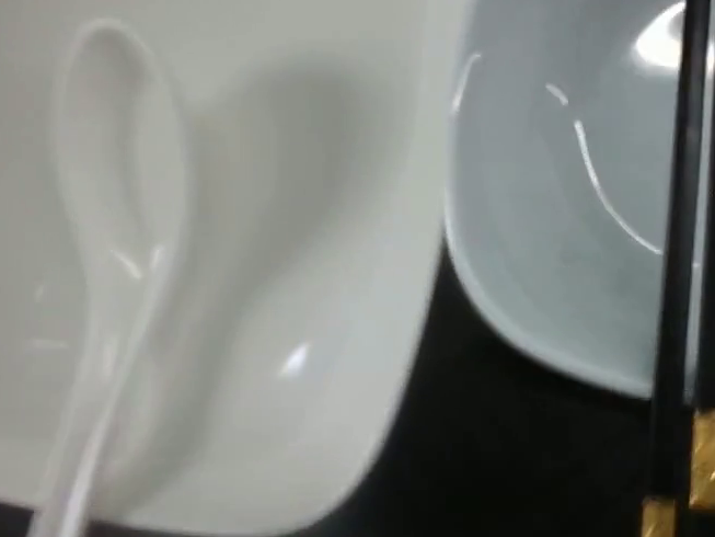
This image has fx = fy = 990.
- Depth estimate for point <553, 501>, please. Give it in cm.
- That's 23.9 centimeters.
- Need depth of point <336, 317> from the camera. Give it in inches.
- Depth: 9.7 inches.
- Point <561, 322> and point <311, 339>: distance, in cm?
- Somewhere around 6.6 centimeters.
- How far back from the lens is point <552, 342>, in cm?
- About 20.8 centimeters.
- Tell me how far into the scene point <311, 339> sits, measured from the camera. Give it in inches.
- That's 9.8 inches.
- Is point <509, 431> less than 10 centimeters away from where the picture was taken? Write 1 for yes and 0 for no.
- 0
